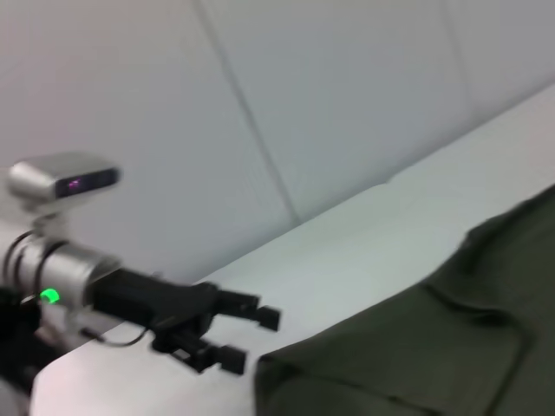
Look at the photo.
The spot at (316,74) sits 32.3 in from the camera.
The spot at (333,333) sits 19.8 in from the camera.
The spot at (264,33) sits 30.7 in from the camera.
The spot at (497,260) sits 20.0 in from the camera.
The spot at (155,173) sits 30.2 in from the camera.
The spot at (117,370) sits 25.0 in from the camera.
